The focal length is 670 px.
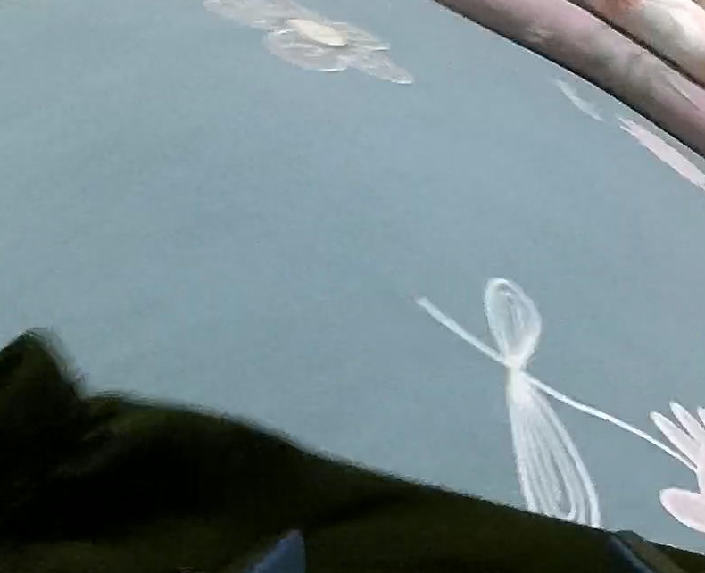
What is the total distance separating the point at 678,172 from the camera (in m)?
0.710

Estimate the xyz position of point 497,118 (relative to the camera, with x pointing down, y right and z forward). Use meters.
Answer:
(-0.145, 0.119, 0.544)

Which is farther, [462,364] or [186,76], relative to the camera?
[186,76]

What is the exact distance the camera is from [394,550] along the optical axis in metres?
0.152

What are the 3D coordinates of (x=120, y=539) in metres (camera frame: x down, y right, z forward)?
(0.053, -0.052, 0.131)

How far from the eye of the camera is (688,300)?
0.408 m

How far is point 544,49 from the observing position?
0.975 metres

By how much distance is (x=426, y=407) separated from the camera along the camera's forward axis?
8.78 inches

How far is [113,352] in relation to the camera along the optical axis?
0.630 ft

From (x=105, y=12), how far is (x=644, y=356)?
408 millimetres

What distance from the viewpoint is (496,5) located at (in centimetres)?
97.1

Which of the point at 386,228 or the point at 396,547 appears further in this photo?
the point at 386,228

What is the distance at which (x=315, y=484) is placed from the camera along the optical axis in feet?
0.512

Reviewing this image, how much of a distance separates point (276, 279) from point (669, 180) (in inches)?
21.84

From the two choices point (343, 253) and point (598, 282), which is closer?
point (343, 253)

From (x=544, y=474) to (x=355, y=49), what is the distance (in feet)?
1.390
